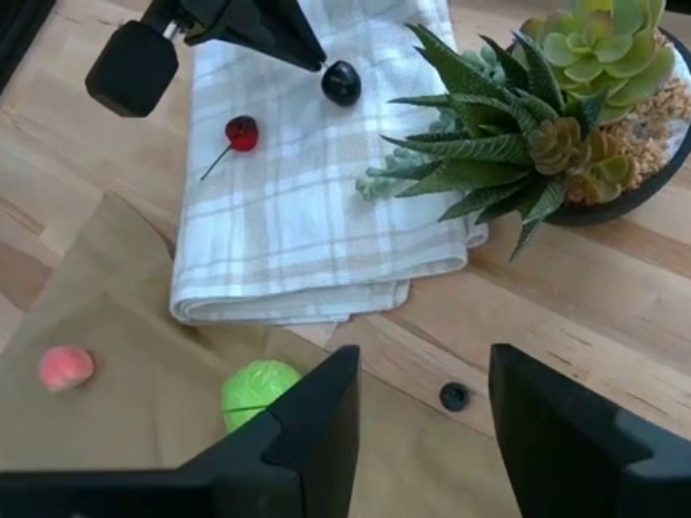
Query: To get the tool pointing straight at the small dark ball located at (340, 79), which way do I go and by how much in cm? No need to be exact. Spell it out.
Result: four centimetres left, six centimetres up
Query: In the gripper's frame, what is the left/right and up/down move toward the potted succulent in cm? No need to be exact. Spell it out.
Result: six centimetres right, four centimetres up
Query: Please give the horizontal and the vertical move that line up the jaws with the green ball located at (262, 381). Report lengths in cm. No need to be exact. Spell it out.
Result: eight centimetres left, ten centimetres down
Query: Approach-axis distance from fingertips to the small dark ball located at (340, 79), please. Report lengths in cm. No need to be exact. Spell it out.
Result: twenty-four centimetres
